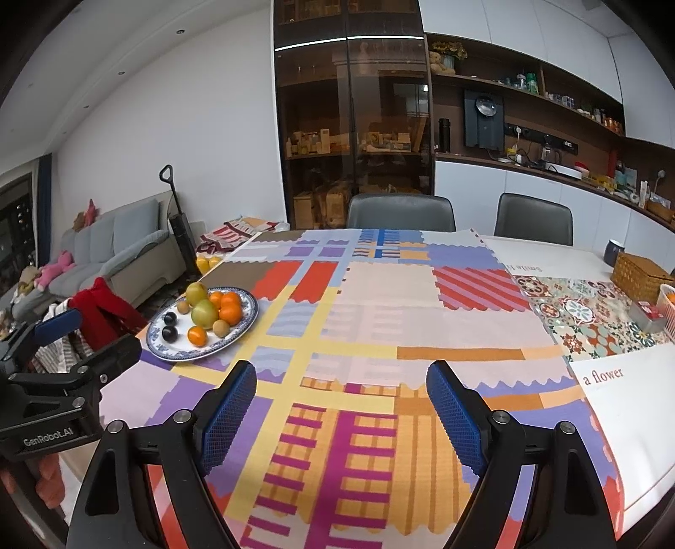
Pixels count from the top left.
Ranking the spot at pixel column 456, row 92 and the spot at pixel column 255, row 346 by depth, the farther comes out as the spot at pixel column 456, row 92.
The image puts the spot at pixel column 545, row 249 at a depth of 652mm.
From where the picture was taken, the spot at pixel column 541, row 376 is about 262mm away.
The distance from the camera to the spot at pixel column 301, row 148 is 1350mm.
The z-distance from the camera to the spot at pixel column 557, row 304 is 396mm.
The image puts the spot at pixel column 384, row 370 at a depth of 314mm.
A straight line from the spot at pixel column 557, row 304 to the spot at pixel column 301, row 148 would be 1454mm long.
